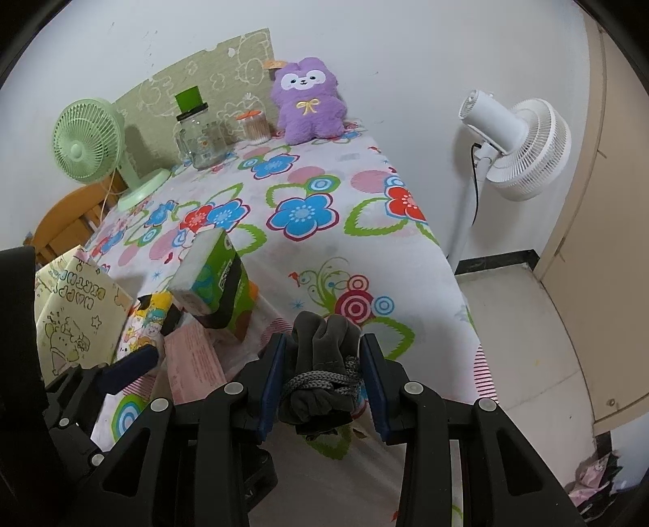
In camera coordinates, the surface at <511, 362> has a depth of 74.7cm.
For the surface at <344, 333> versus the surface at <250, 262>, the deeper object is the surface at <250, 262>.
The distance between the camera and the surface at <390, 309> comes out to 17.8cm.
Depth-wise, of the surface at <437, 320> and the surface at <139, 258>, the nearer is the surface at <437, 320>.
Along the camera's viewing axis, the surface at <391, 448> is 11.5cm out.
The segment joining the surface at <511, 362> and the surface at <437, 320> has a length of 94.4cm.
